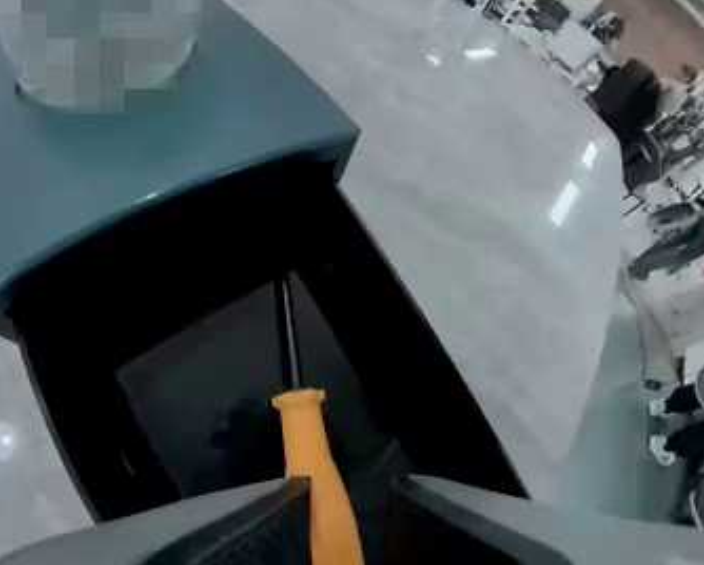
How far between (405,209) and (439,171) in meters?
0.061

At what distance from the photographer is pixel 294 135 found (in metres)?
0.119

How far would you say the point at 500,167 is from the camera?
0.289m

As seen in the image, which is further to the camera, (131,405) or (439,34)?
(439,34)

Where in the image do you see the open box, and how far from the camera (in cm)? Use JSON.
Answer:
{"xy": [57, 245], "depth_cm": 7.7}

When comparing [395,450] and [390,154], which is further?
[390,154]

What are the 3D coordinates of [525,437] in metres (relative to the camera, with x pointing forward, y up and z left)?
(0.173, -0.096, -0.112)

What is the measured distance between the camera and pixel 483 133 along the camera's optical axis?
0.308 meters

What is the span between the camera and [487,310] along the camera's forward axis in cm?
20.6

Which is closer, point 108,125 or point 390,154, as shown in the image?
point 108,125

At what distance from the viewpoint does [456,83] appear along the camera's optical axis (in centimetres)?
34.4

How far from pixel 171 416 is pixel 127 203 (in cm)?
10.3

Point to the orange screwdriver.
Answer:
(321, 490)

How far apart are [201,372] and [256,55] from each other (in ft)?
0.522

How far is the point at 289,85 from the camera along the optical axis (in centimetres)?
13.3

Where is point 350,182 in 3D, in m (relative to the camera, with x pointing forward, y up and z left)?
(0.218, 0.069, 0.001)

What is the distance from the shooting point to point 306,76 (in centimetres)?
14.0

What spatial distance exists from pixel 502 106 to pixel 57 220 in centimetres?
44.6

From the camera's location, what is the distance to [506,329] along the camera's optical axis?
20.5 cm
